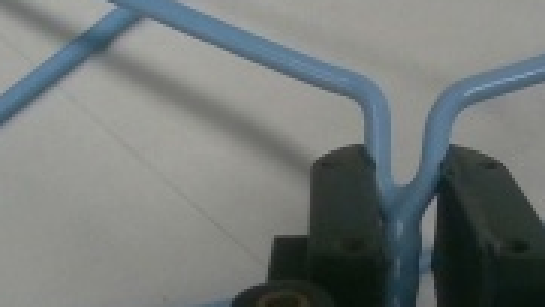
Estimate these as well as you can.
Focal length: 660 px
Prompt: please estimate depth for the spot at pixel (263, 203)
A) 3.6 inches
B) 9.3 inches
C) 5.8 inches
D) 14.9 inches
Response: C

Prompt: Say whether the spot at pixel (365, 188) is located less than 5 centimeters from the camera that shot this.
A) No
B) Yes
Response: A

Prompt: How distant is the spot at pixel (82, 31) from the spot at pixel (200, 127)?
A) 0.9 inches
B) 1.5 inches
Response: B

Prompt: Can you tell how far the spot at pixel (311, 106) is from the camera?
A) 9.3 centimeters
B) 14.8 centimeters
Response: B

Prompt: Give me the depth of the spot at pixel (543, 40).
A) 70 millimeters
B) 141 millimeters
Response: B

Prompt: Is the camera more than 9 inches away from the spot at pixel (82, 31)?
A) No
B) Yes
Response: A

